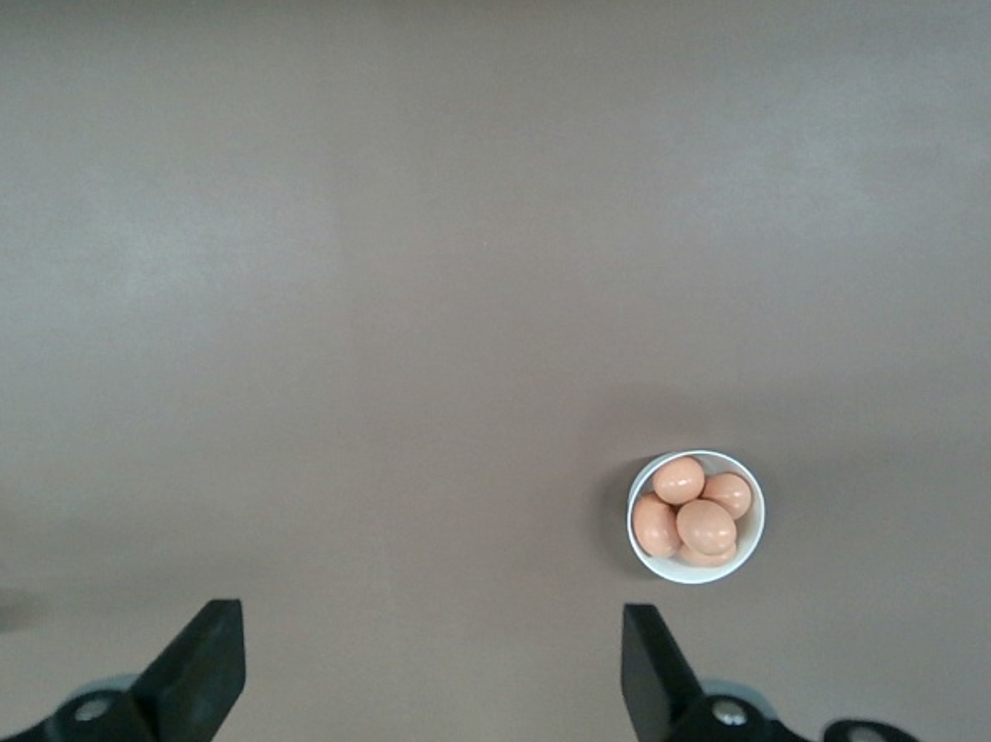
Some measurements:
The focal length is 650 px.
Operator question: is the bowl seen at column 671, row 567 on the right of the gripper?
yes
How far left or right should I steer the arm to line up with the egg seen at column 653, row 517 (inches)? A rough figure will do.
6 inches right
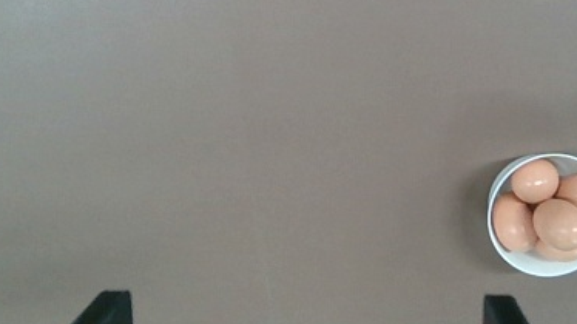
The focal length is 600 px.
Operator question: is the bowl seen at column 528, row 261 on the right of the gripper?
yes
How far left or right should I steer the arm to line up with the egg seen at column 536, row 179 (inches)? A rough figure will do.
7 inches right
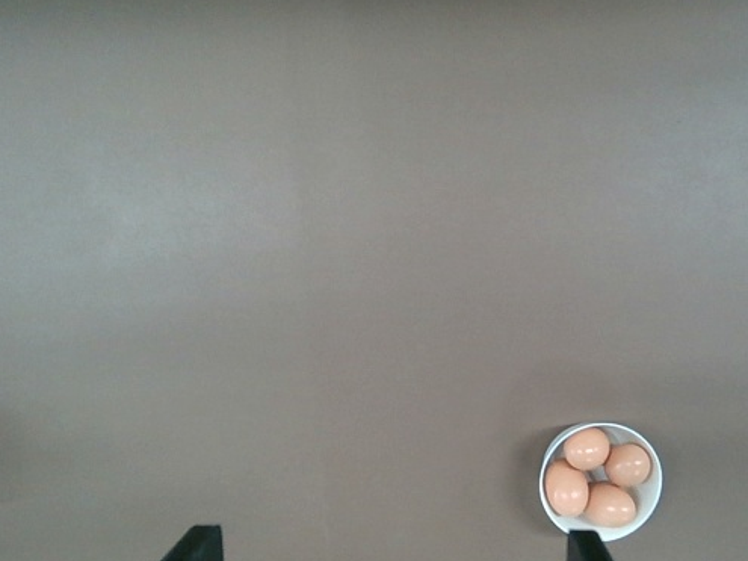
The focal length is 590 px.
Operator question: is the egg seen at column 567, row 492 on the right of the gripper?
yes
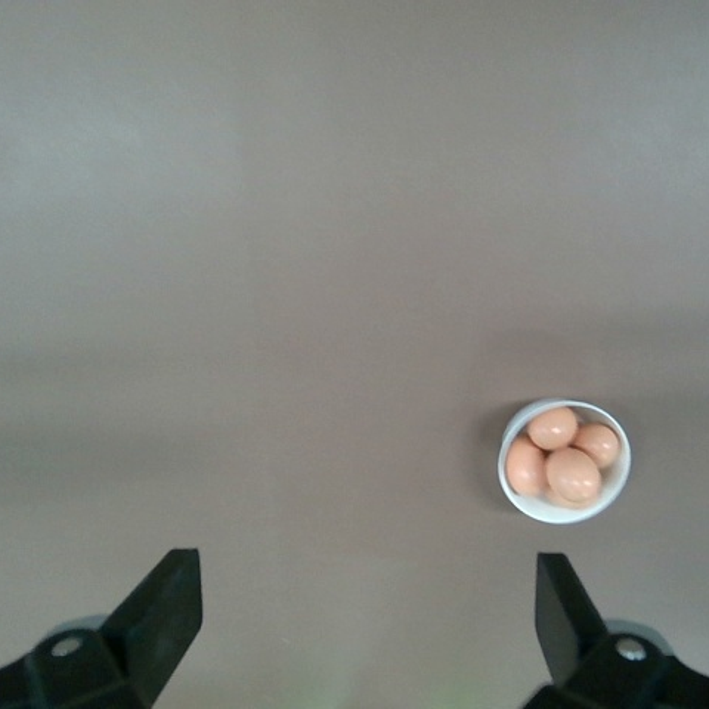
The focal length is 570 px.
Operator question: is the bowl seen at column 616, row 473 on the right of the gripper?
yes
